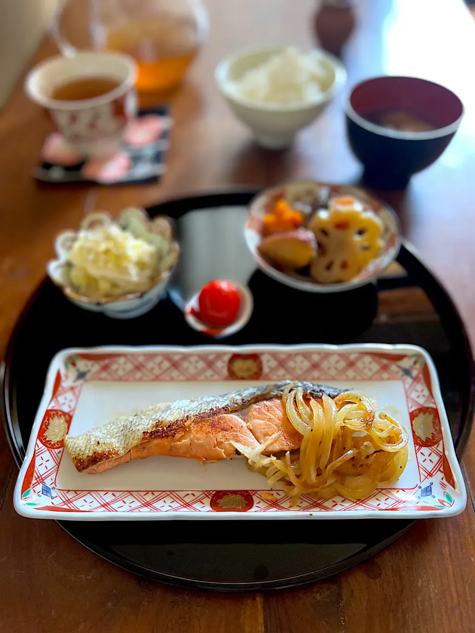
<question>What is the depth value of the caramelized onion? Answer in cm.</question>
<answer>38.9 centimeters</answer>
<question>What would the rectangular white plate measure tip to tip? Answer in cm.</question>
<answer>23.5 centimeters</answer>
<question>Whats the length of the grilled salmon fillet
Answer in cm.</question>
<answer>15.3 centimeters</answer>
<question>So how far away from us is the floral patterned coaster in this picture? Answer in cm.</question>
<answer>58.2 centimeters</answer>
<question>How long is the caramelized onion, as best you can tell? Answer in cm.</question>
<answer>9.0 centimeters</answer>
